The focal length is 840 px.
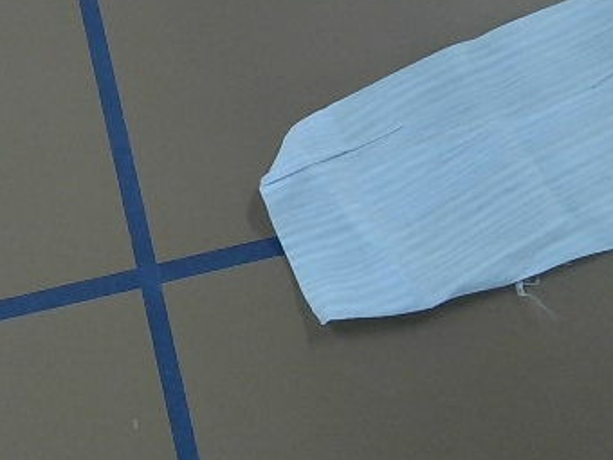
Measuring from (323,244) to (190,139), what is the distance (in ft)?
0.280

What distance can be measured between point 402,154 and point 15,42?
20.9 cm

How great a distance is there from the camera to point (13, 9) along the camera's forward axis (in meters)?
0.423

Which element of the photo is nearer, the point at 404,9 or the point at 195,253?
the point at 195,253

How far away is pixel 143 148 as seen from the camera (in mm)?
418

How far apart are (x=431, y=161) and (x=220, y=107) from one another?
11.0 centimetres

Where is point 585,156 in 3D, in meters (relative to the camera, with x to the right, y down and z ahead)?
(0.139, -0.038, 0.440)

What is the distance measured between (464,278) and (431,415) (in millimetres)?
67

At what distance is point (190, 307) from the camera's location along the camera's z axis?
406 mm

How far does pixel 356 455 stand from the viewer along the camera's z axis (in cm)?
40.3

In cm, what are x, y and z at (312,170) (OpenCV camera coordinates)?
(0.3, -3.0, 42.3)

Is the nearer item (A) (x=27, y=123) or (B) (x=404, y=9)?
(A) (x=27, y=123)

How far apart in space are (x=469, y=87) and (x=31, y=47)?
228 millimetres

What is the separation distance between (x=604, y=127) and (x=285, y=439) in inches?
8.83

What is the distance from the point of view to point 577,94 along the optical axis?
44.7cm

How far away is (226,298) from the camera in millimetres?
409

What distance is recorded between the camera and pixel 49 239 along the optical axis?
404 millimetres

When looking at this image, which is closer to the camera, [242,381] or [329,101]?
[242,381]

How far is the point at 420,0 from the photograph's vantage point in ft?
1.474

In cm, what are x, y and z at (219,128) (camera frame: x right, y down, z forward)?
(-4.4, -5.2, 42.4)

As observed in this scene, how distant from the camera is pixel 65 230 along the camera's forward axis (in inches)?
15.97
